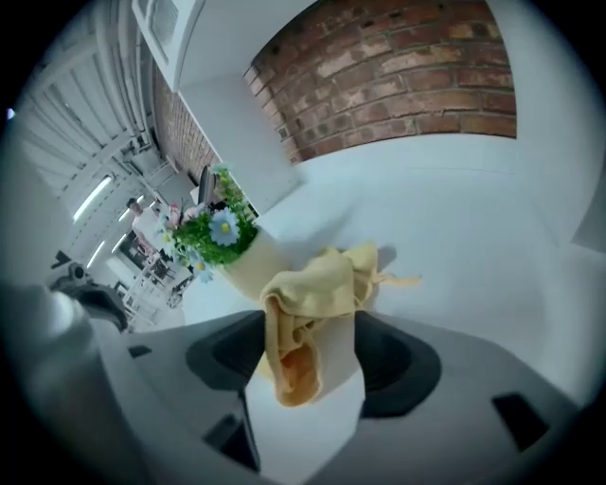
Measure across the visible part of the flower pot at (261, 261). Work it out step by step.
Real size ≈ 8.6 cm
Edge pixels: (235, 286), (277, 245)
Size in pixels = √((277 − 235)² + (286 − 245)²) = 59 px
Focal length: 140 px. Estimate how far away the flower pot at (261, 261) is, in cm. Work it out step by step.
Distance from the camera = focal length × real size / size in pixels = 140 × 8.6 / 59 = 20.4 cm
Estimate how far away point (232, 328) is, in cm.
5.9
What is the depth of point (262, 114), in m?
0.414
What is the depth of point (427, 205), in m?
0.194
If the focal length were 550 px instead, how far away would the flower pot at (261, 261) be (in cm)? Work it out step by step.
Distance from the camera = focal length × real size / size in pixels = 550 × 8.6 / 59 = 80.2 cm
